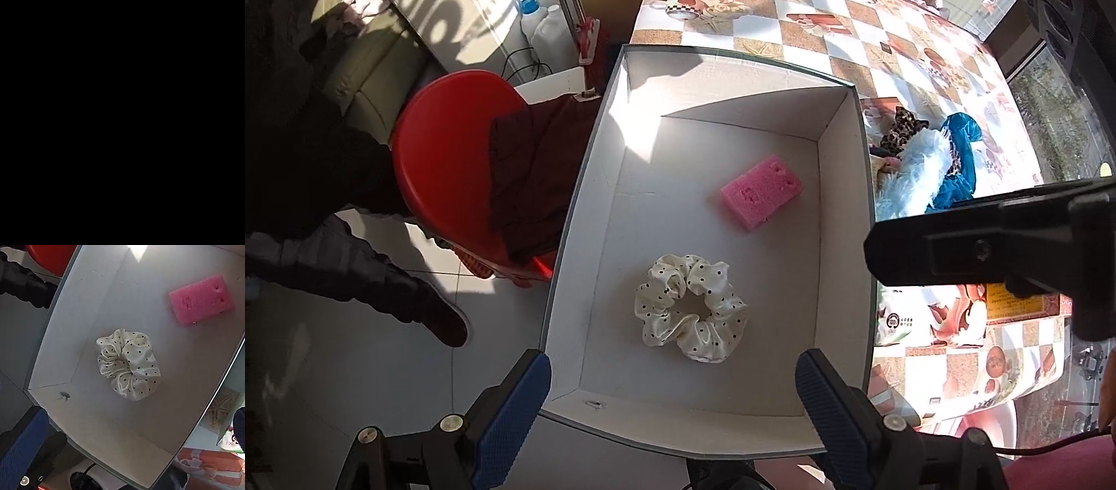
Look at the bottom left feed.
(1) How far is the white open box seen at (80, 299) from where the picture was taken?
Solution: 28.2 cm
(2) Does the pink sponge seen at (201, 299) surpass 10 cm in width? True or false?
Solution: false
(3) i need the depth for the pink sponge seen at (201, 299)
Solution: 25.2 cm
